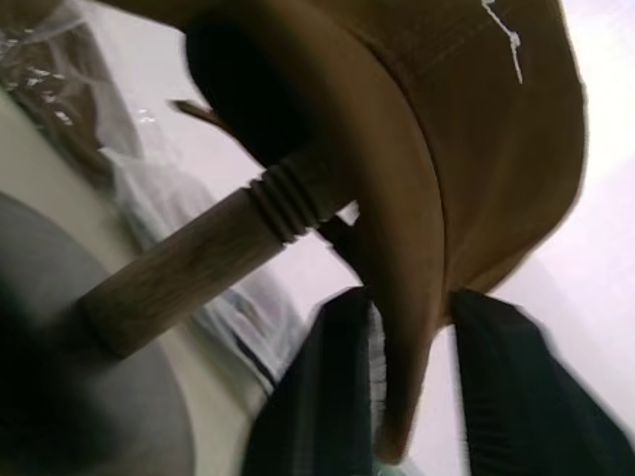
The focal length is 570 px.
From the lens, the surface at column 524, row 428 is about sixty-five millimetres away.
The distance from the surface at column 39, row 355 to the surface at column 382, row 145 is one hundred twenty-one millimetres.
The camera is separated from the surface at column 6, row 117 by three hundred twenty-four millimetres.
From the lens, the surface at column 70, row 110 is about three hundred seventy millimetres away.
The surface at column 39, row 355 is at a depth of one hundred fifty-seven millimetres.
Seen from the camera, the surface at column 382, row 145 lies at a depth of eighty-nine millimetres.
In this photo, of the surface at column 262, row 444 and the surface at column 462, row 117, the more distant one is the surface at column 462, row 117.
